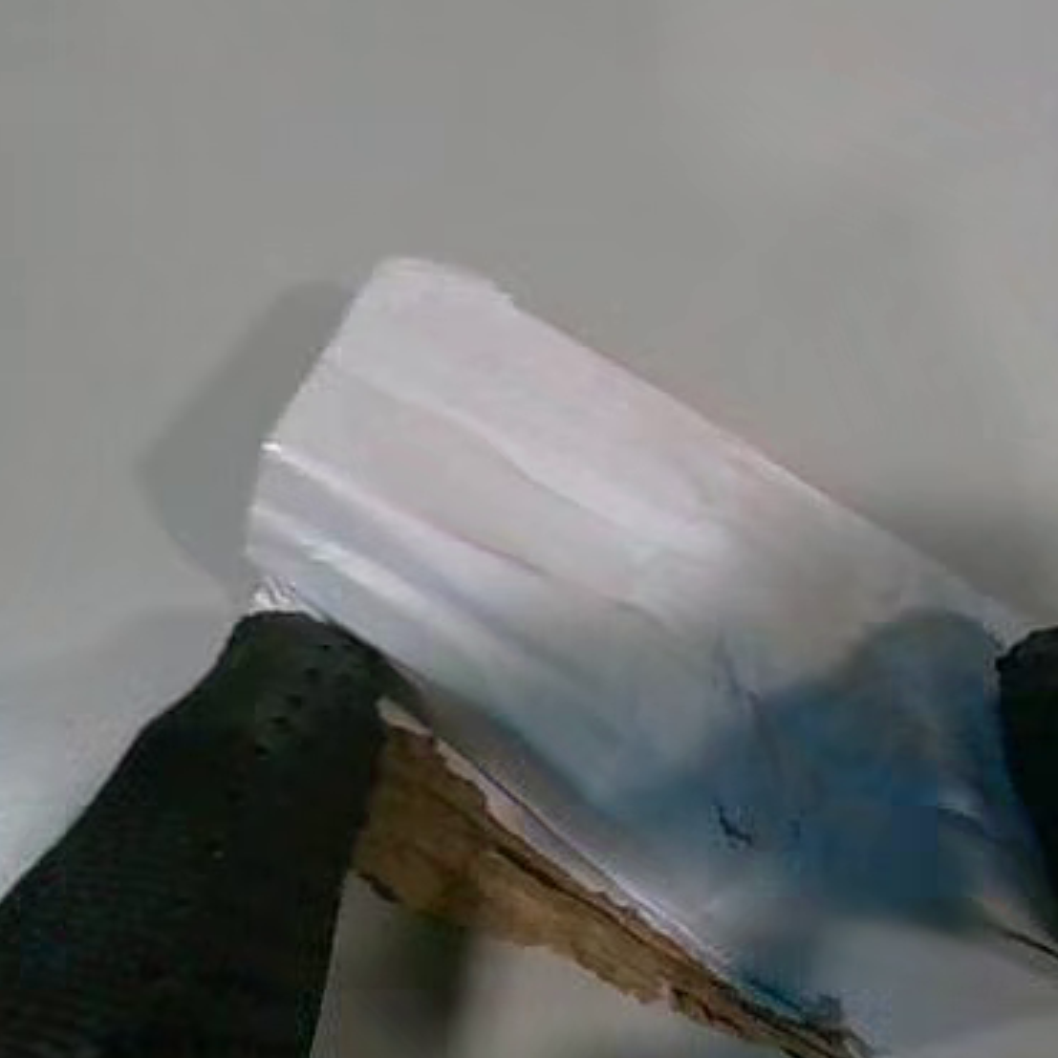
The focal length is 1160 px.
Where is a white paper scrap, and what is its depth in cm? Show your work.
Pixel: (560, 577)
Edges: (299, 386), (1057, 933)
Span in pixels = √((1057 - 299)² + (933 - 386)²) = 935 px
Real span ≈ 7.5 cm
Depth = focal length · real span / span in pixels = 1160 · 7.5 / 935 = 9.3 cm
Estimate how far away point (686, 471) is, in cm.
10.0
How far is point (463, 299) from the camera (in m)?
0.103
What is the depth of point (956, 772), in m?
0.094
